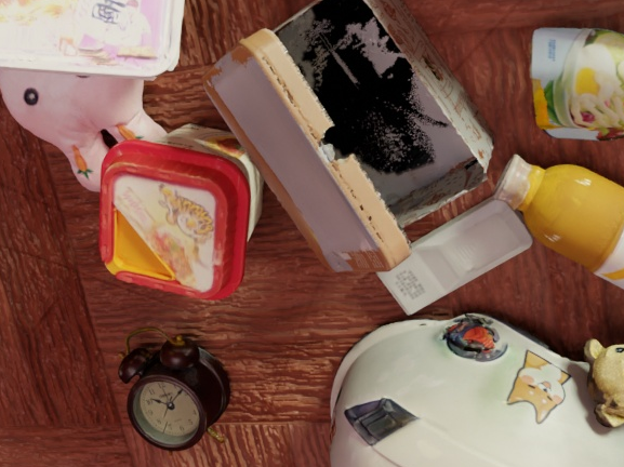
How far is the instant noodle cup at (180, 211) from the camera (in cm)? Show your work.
Endpoints: (191, 124), (192, 297)
True size ≈ 13.5 cm
Size in the image = √((192 − 191)² + (297 − 124)²) = 173 px
Focal length ≈ 990 px
Depth = focal length × true size / size in the image = 990 × 13.5 / 173 = 77.3 cm
